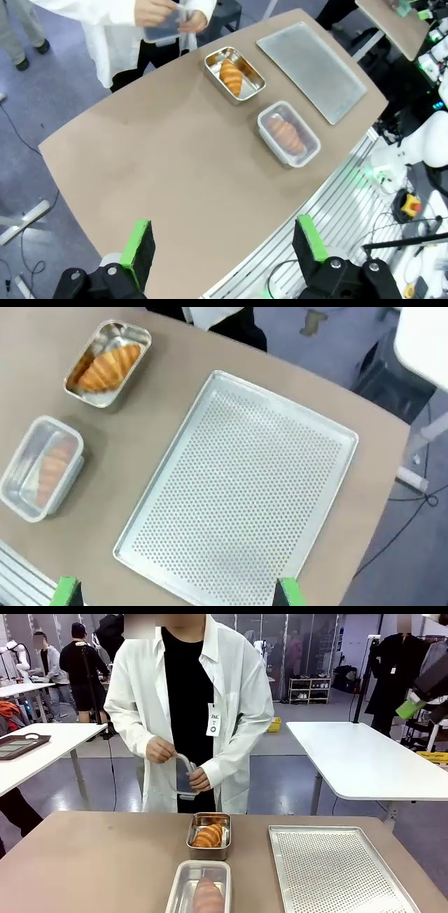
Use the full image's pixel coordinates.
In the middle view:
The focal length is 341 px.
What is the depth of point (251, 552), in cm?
57.4
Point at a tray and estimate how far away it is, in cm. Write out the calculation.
Position in the image: (234, 503)
Edge pixels: (163, 458), (314, 540)
Span in pixels = sqrt((314 - 163)^2 + (540 - 458)^2) = 172 px
Actual span: about 31.2 cm
Distance = focal length * actual span / span in pixels = 341 * 31.2 / 172 = 61.9 cm
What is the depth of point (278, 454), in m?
0.597
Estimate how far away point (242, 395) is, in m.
0.631
